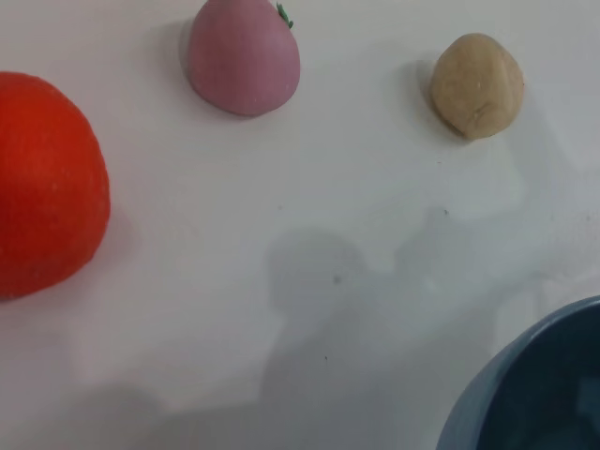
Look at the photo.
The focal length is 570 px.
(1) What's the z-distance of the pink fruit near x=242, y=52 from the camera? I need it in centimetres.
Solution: around 27.7 cm
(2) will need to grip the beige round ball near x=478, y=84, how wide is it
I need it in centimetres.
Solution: around 6.1 cm
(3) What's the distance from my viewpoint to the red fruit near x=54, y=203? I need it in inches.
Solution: around 8.0 in
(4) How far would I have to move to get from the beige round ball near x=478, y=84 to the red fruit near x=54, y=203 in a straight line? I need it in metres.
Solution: around 0.258 m
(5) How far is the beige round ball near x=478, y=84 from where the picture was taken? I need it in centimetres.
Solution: around 35.0 cm
